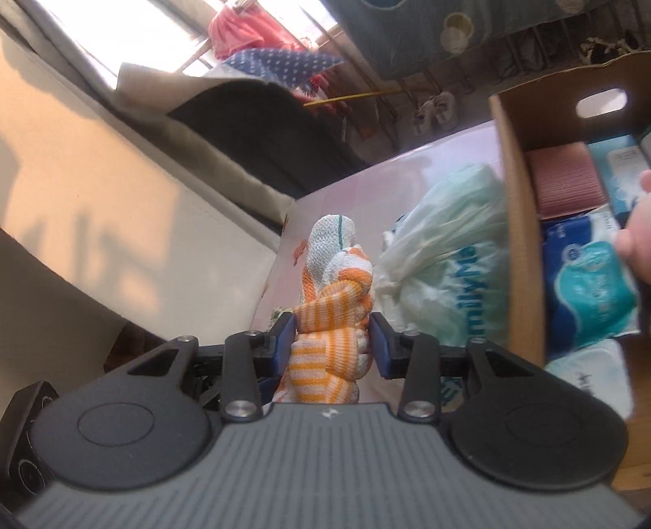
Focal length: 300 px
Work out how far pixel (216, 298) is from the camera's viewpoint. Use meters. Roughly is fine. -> I'd say 0.59 m.
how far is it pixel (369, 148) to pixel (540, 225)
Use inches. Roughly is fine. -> Close to 51 in.
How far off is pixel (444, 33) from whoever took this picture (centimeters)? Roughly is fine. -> I'd say 100 cm.
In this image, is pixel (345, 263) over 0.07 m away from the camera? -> yes
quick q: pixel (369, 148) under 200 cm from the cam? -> yes
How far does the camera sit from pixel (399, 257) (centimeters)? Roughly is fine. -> About 30 cm.
